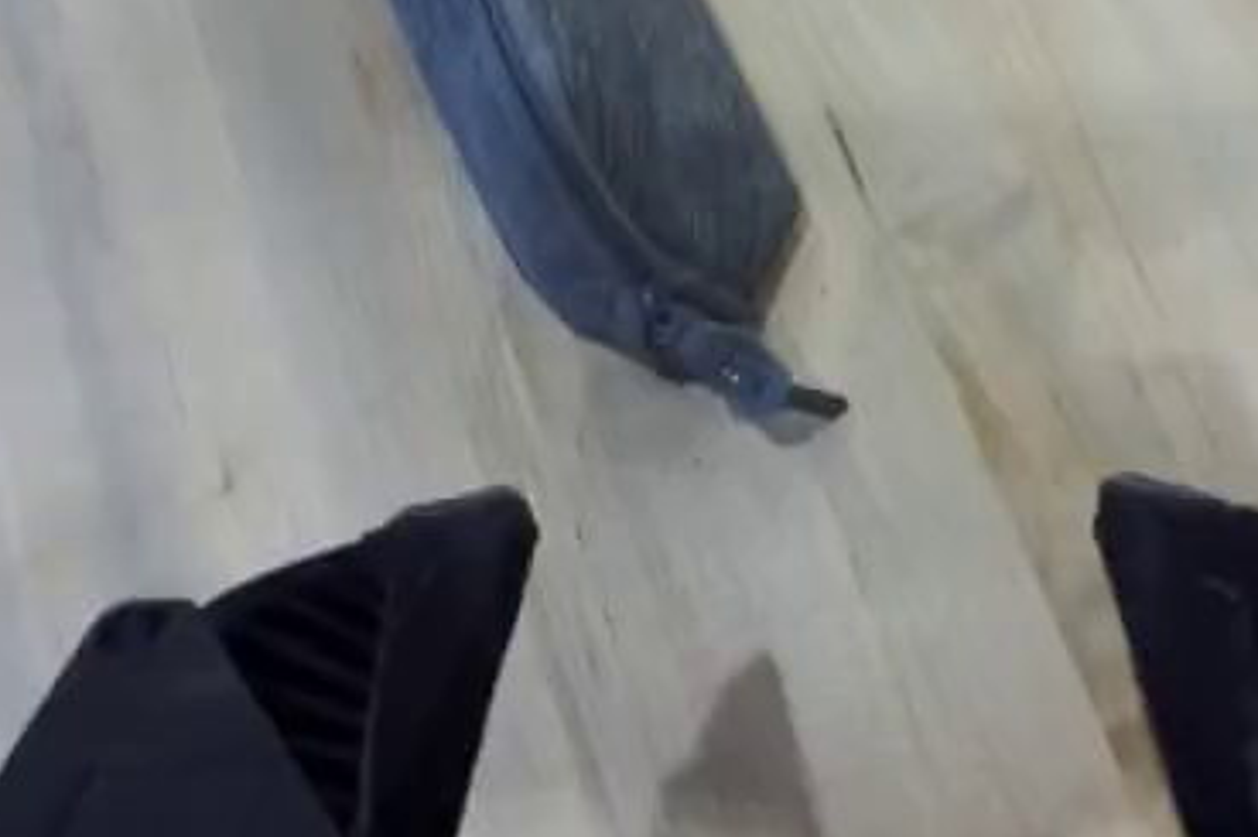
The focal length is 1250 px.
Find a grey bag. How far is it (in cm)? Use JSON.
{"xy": [630, 172], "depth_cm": 30.5}
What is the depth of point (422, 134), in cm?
39.6
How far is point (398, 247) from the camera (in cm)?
38.7
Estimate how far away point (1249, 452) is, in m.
0.34
